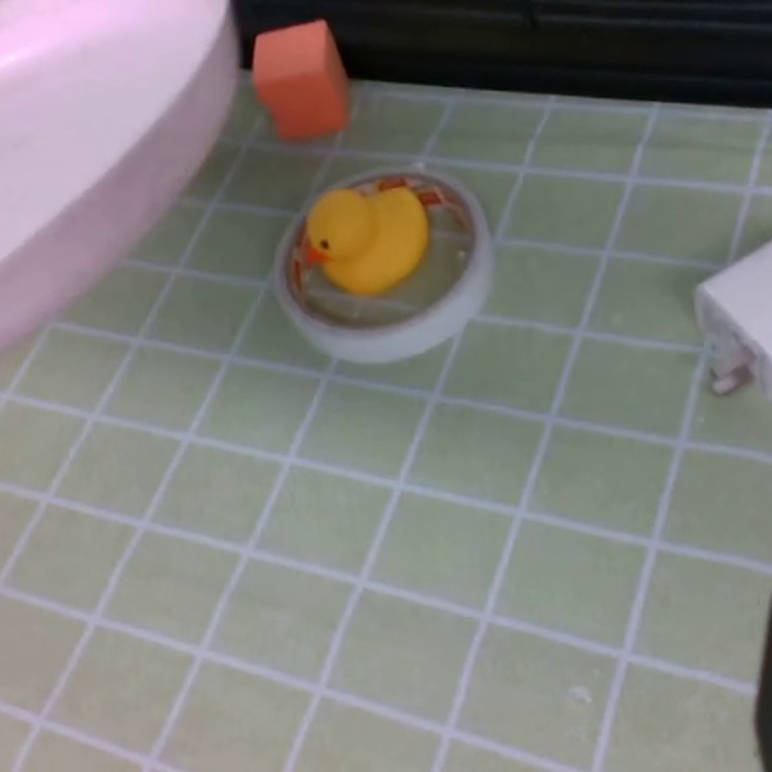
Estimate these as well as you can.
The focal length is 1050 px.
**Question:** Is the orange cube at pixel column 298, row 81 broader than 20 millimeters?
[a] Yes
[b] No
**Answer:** [a] Yes

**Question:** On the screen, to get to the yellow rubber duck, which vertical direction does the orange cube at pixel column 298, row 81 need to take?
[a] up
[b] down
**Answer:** [b] down

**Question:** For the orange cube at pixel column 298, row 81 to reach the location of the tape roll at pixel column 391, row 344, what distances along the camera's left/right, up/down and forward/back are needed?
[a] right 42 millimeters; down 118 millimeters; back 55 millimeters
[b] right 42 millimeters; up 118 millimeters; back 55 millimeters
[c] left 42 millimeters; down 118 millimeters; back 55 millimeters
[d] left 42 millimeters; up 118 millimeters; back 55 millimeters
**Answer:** [a] right 42 millimeters; down 118 millimeters; back 55 millimeters

